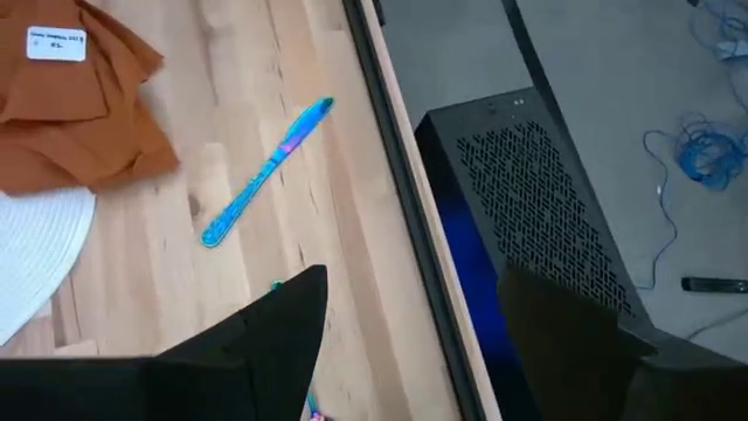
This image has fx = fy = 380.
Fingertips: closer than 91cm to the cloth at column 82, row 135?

yes

